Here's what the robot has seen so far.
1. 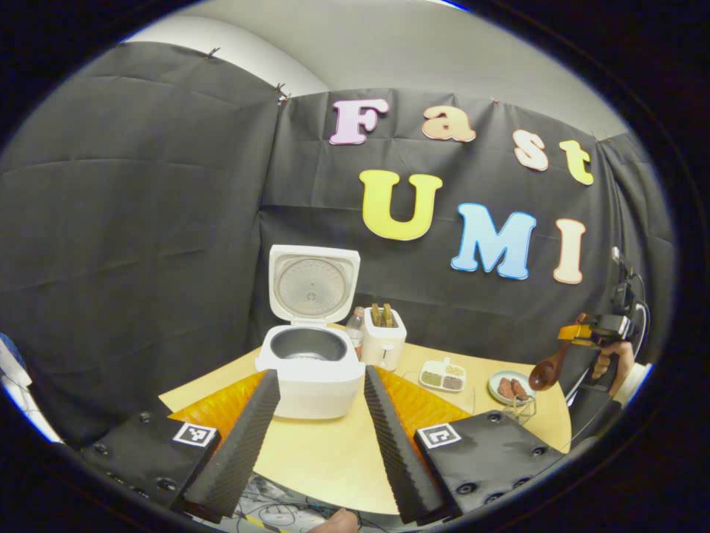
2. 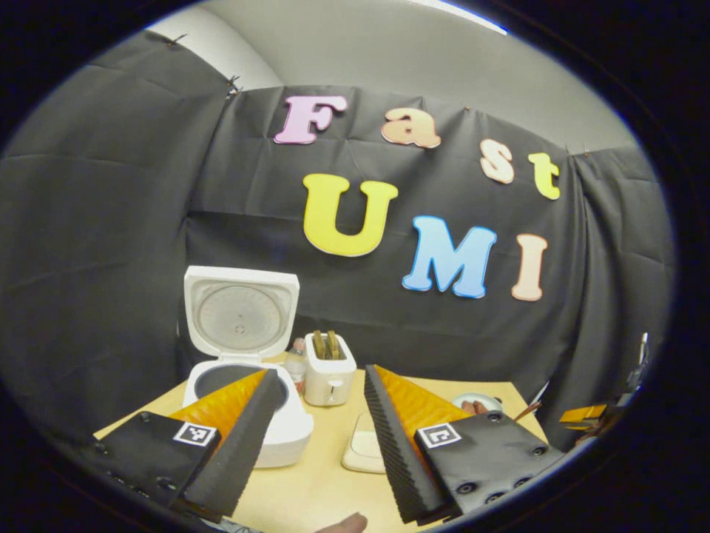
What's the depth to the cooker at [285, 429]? approximately 29.4 cm
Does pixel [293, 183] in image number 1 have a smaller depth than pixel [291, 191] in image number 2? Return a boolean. false
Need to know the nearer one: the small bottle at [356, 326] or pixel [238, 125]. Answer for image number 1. the small bottle at [356, 326]
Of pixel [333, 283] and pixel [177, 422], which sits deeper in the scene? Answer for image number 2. pixel [333, 283]
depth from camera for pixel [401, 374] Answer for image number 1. approximately 74.7 cm
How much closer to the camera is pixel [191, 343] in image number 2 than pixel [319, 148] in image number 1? 18.5 cm
